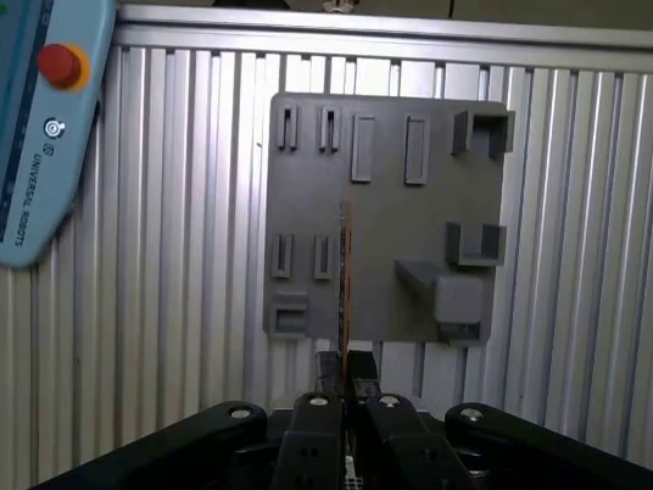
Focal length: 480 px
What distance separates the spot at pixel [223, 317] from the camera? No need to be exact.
43 centimeters
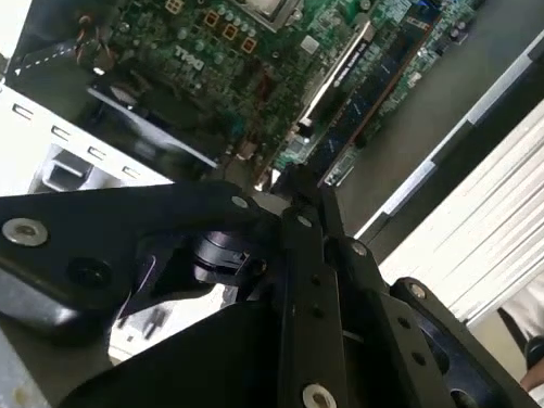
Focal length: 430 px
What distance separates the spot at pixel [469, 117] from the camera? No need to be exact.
25 centimeters
